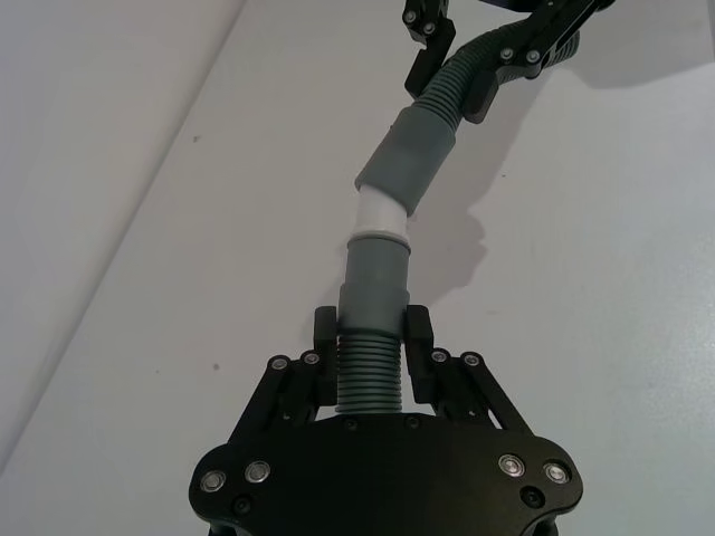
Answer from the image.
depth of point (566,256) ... 30.8 cm
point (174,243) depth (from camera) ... 42.3 cm
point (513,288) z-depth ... 30.3 cm
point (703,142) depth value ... 33.9 cm
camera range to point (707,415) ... 23.7 cm
